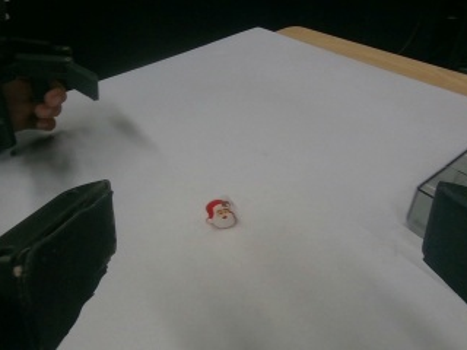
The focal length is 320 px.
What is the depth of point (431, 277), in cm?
21.2
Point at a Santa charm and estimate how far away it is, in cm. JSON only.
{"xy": [222, 218], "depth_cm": 25.4}
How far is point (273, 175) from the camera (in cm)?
30.2
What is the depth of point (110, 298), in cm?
22.4
